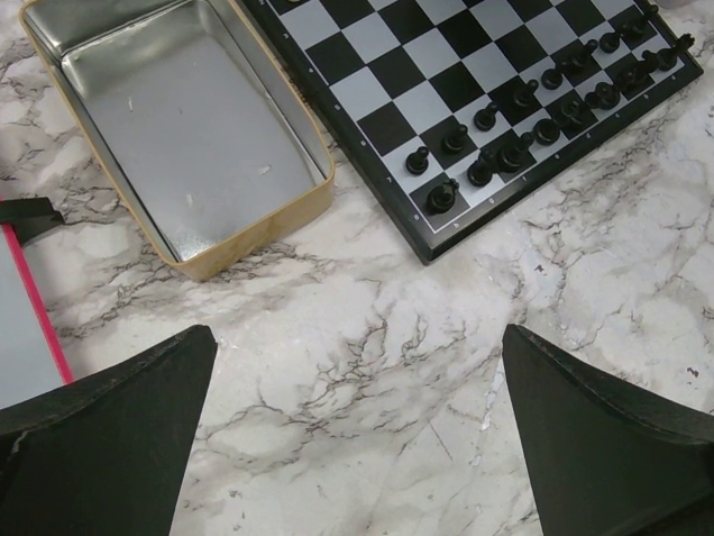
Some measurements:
(1) From the camera's point of view, is the spot at (229,262) more than 5.6in away? Yes or no?
Solution: Yes
(2) Where along the depth axis is the spot at (486,466), counting from the camera?
Solution: 12.5in
(3) please estimate depth for the spot at (261,489)
Solution: 12.0in
(4) How far would I have to move to get from the spot at (211,116) to the spot at (261,489) in a straight line?
Solution: 10.0in
(5) Depth to the spot at (345,435), please.
Solution: 12.4in
